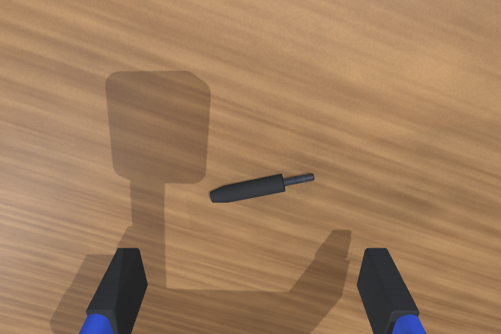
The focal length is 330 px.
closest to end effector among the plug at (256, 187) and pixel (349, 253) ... The plug at (256, 187).
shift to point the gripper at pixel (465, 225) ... 10.4 cm right, 0.5 cm up.
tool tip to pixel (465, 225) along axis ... 2.4 cm.
